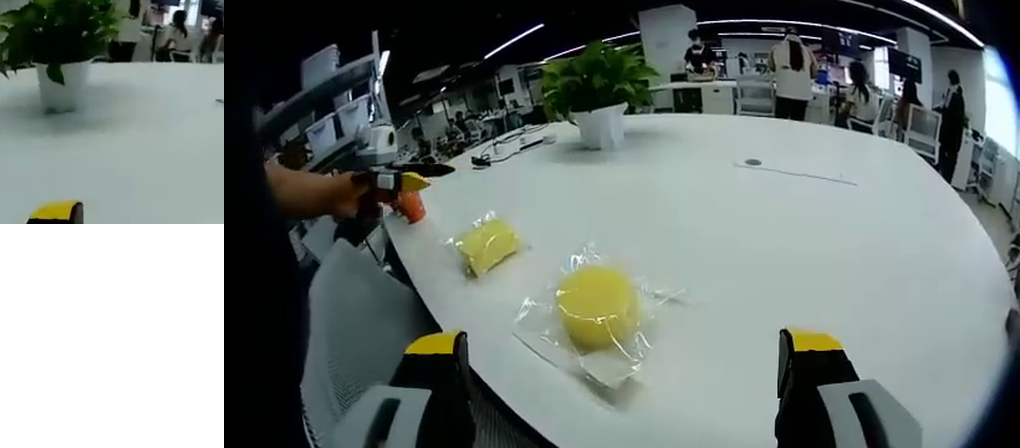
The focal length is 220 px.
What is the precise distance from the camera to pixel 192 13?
495.1 cm

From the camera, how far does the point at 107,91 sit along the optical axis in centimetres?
69.4

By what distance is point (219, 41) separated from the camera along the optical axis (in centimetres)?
279.8

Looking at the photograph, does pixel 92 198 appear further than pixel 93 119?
No

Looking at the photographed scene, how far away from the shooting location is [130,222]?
0.845ft

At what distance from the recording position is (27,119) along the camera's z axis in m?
0.521

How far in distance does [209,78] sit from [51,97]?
664 mm

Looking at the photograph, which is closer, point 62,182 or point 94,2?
point 62,182

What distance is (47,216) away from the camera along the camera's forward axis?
0.097m

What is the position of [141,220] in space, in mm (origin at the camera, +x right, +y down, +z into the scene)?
(28, 140, 259)

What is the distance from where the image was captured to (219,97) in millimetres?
648

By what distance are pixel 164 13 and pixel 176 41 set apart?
26.23 inches

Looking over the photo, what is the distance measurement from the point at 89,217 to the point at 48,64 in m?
0.343

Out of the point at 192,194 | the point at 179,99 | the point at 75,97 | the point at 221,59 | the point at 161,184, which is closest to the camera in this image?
the point at 192,194

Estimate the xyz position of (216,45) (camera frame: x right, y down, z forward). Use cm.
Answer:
(152.6, -102.7, 288.4)

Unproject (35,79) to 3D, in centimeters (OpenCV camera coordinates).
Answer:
(-31.6, -11.9, 82.1)

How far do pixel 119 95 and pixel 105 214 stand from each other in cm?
43.1

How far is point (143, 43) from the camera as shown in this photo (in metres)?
3.189

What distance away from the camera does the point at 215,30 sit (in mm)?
3105

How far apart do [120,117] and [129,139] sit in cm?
10.0

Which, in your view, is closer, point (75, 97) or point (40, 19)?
point (40, 19)

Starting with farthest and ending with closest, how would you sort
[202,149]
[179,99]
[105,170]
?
[179,99] > [202,149] > [105,170]

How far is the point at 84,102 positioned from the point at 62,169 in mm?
277
